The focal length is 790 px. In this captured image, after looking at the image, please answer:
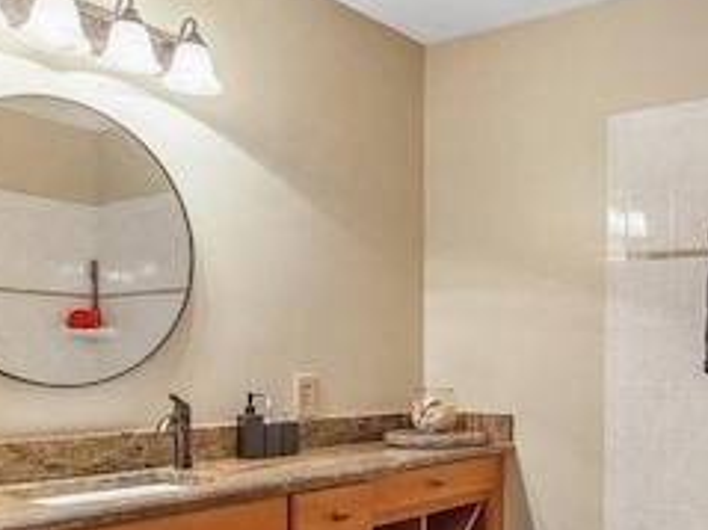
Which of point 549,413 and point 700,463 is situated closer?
point 700,463

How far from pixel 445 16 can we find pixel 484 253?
2.77 ft

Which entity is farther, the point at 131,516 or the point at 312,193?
the point at 312,193

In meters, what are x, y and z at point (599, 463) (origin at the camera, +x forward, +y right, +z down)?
(2.51, 0.83, 0.67)

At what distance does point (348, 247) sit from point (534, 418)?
35.2 inches

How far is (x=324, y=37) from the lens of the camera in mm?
2872

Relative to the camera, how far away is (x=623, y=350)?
2.47m

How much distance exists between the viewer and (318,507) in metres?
2.07

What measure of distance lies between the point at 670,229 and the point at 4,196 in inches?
71.9

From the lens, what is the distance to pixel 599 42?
2690 mm

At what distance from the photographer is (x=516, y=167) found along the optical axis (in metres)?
2.88

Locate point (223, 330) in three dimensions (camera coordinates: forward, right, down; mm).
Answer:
(2479, -365, 210)

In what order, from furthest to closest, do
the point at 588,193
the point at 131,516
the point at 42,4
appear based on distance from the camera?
the point at 588,193 → the point at 42,4 → the point at 131,516

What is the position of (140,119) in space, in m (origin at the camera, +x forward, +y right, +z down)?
(2.36, -0.54, -0.37)

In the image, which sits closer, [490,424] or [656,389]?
[656,389]

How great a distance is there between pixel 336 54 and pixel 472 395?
50.7 inches

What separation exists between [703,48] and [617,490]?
56.3 inches

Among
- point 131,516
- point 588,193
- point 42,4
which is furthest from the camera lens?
point 588,193

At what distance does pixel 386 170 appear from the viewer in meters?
3.04

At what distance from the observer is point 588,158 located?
267 cm

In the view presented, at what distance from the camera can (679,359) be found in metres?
2.33

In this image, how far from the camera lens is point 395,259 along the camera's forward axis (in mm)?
3028

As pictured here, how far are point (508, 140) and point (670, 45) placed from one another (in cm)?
66
